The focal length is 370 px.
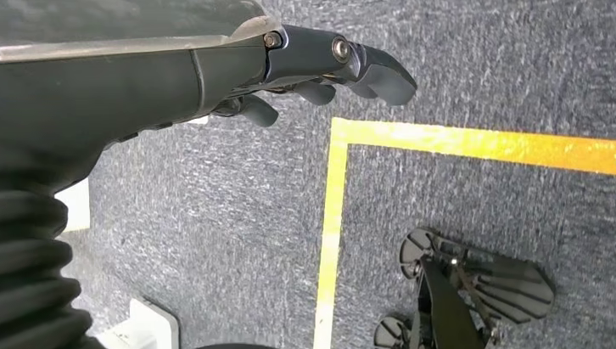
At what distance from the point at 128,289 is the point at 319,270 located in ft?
3.176

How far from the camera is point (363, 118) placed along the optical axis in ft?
2.559

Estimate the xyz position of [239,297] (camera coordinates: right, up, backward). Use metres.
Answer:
(-0.202, -0.364, -1.077)

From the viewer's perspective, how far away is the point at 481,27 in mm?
640

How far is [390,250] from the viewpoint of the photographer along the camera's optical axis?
2.525 feet

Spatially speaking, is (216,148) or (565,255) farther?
(216,148)

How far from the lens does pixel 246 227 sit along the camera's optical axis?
103.0 cm

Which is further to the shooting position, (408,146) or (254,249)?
(254,249)

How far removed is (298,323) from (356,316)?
198mm

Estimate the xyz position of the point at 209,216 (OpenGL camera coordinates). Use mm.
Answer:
(-299, -127, -1116)

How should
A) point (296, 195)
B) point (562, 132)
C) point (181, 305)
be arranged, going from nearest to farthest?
point (562, 132) → point (296, 195) → point (181, 305)

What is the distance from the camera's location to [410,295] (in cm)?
75.3

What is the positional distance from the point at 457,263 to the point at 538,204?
0.561ft

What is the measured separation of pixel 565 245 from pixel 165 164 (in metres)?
1.110

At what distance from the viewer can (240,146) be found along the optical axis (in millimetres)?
1009

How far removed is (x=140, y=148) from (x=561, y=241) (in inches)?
49.12

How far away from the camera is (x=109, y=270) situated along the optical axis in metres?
1.546

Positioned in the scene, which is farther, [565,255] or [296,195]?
[296,195]

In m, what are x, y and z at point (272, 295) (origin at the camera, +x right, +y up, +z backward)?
(-0.096, -0.332, -0.995)

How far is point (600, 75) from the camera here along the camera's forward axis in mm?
550

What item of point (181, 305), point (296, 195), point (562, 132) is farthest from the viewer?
point (181, 305)

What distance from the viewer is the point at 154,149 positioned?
1252mm

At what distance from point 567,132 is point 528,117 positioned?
6.2 cm
